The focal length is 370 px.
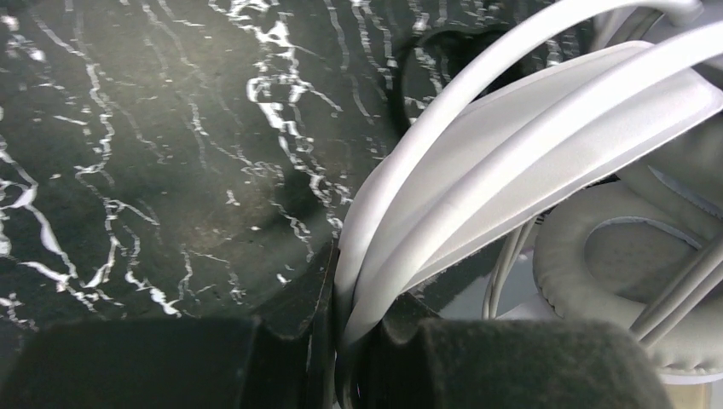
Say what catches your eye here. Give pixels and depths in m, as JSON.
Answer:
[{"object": "table", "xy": [129, 128], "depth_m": 0.280}]

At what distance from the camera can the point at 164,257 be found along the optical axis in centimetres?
30.6

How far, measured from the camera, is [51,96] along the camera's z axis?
25.4 centimetres

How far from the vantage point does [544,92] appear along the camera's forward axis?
0.283ft

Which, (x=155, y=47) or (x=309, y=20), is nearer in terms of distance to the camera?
(x=155, y=47)

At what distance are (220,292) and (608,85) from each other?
331 millimetres

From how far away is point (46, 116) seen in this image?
254 mm

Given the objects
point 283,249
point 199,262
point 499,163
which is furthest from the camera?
point 283,249

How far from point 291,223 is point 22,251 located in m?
0.202

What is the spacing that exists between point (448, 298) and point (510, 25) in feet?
1.174

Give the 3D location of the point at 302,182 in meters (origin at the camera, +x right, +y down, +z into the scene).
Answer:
(-0.051, -0.024, 0.358)

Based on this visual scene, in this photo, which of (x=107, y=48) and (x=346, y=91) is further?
(x=346, y=91)

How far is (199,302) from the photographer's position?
326mm

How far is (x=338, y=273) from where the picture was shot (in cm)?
9.8

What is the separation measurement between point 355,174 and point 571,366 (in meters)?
0.359

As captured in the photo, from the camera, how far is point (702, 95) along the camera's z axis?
3.00 inches

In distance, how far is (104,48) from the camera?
10.42 inches

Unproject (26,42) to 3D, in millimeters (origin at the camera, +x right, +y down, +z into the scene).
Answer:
(-220, -111, 243)
